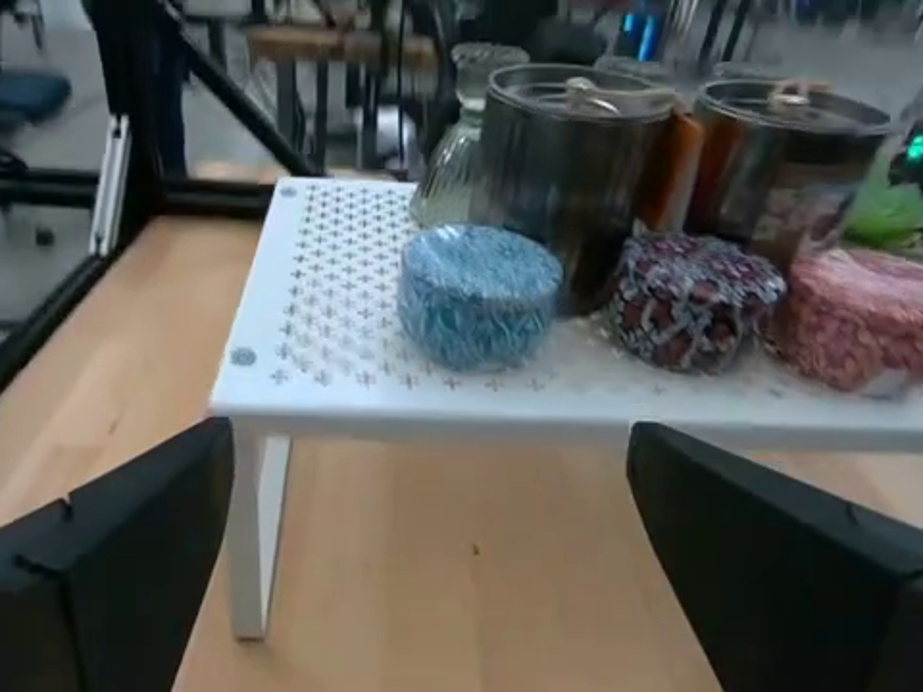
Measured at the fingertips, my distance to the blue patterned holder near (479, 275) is 0.128 m.
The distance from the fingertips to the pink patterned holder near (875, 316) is 0.204 m.
